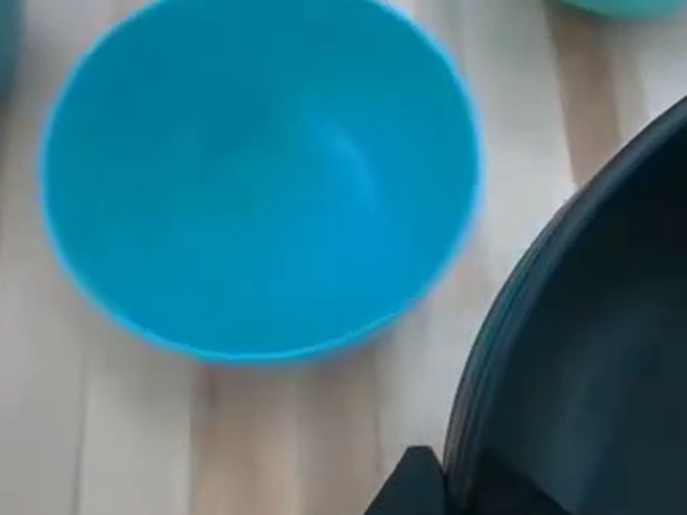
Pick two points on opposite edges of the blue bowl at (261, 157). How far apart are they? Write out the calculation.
Physical size ≈ 14.7 cm
Edges: (41, 175), (478, 175)
Apparent size = 478 - 41 = 437 px
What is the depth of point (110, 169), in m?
0.248
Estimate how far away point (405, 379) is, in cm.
27.9
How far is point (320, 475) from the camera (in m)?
0.267
